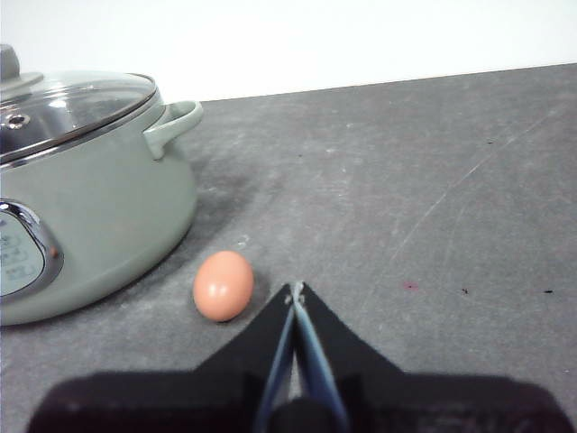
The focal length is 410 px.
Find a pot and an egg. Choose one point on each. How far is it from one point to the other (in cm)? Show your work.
Pot: pixel (89, 225), depth ≈ 29.1 cm
Egg: pixel (223, 285), depth ≈ 28.2 cm
Offset across the image ≈ 10.5 cm
Depth offset = 29.1 − 28.2 = 0.9 cm
Straight-line distance = √(offset across the image² + depth offset²) = √(10.5² + 0.9²) = 10.5 cm
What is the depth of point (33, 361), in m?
0.30
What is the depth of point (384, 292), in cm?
30.0
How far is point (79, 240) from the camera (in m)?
0.29
